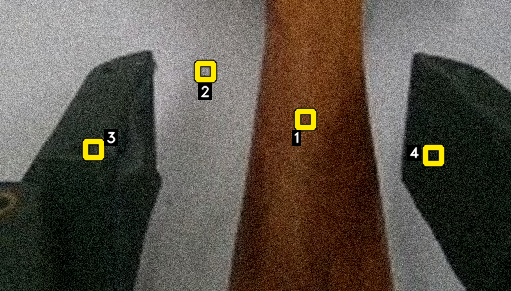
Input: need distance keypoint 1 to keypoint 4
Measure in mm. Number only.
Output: 21
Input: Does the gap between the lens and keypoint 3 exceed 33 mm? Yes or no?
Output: Yes.
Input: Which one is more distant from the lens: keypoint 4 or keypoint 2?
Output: keypoint 2
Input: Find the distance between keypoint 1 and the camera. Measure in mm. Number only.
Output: 100
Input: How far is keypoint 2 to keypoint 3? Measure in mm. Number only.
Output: 60
